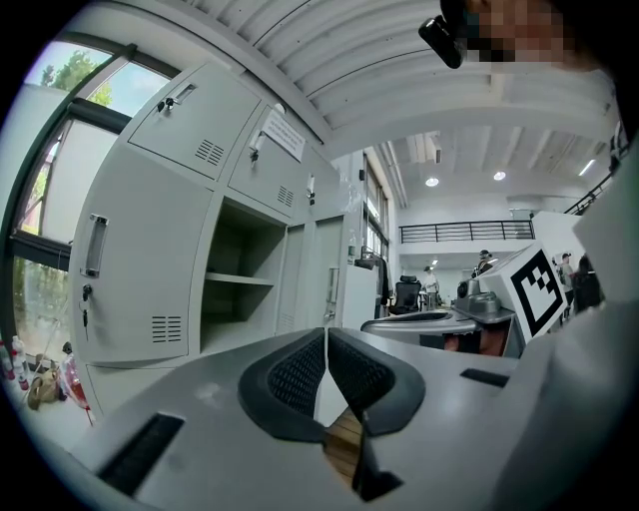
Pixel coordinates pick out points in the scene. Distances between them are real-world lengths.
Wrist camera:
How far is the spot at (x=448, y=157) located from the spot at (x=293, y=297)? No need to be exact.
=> approx 575 cm
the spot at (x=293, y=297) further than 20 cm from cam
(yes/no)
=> Yes.
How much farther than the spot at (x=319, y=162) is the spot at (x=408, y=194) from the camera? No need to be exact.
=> Estimated 470 cm.
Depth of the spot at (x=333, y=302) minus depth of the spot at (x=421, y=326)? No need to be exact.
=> 26 cm, approximately.
